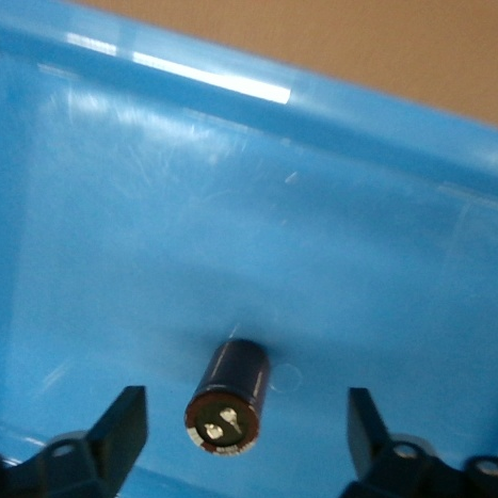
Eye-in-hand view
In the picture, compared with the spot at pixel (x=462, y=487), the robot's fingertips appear higher.
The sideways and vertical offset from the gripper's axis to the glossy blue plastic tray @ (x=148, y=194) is 4.6 centimeters to the left and 9.0 centimeters up.
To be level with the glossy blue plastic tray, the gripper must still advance 3.0 centimeters.
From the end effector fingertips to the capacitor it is 1.2 centimeters.
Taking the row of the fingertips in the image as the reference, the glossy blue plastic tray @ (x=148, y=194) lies above it.
